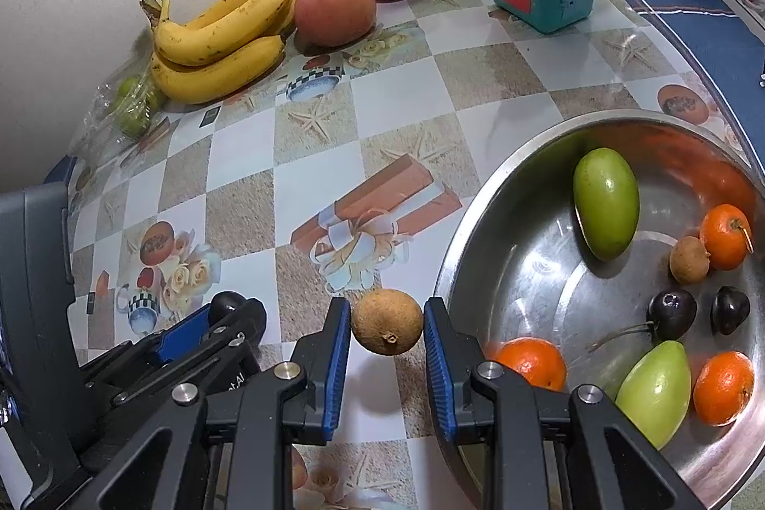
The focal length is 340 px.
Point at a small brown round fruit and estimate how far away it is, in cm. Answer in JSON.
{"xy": [386, 318], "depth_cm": 11.5}
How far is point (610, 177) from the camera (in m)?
0.133
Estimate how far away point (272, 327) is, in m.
0.190
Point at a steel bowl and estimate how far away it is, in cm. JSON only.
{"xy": [520, 271], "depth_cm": 16.1}
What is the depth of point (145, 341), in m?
0.150
